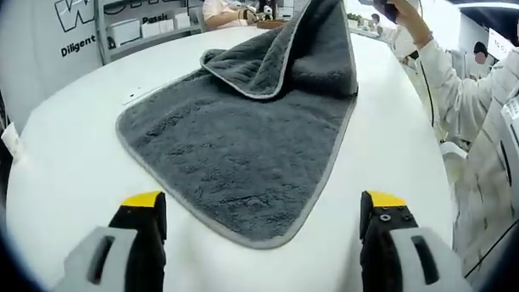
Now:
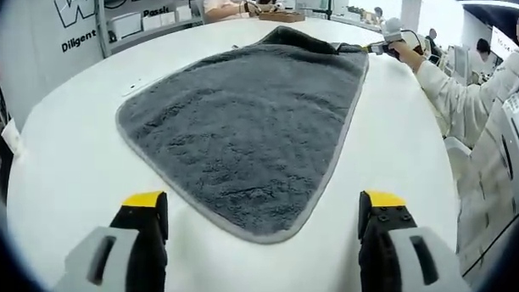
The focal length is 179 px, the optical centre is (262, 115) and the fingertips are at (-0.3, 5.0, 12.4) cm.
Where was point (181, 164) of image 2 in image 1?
[180, 173]
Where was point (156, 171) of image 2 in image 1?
[156, 179]
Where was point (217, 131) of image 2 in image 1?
[215, 141]
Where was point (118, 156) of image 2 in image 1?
[119, 164]
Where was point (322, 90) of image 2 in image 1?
[317, 100]
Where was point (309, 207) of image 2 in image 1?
[303, 214]
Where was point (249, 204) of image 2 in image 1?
[246, 212]
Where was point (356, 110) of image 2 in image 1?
[351, 119]
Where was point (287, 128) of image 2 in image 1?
[282, 138]
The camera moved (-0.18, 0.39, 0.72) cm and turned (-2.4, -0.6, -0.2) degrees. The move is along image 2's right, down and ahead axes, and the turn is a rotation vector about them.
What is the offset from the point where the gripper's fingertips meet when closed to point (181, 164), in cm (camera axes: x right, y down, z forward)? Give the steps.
In image 1: (180, 173)
Lens distortion: too large to triangulate
Estimated depth ≈ 16.1 cm
Right of the camera ≈ -8.1 cm
Down from the camera ≈ 4.9 cm
Offset = (right, down, depth) - fingertips = (-8.1, 4.9, 16.1) - (-0.3, 5.0, 12.4) = (-7.8, -0.1, 3.7) cm
Between the fingers? no
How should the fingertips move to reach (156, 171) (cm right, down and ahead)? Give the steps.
In image 1: (156, 179)
Lens distortion: too large to triangulate
Estimated depth ≈ 15.6 cm
Right of the camera ≈ -11.0 cm
Down from the camera ≈ 5.8 cm
Offset = (right, down, depth) - fingertips = (-11.0, 5.8, 15.6) - (-0.3, 5.0, 12.4) = (-10.7, 0.8, 3.2) cm
Between the fingers? no
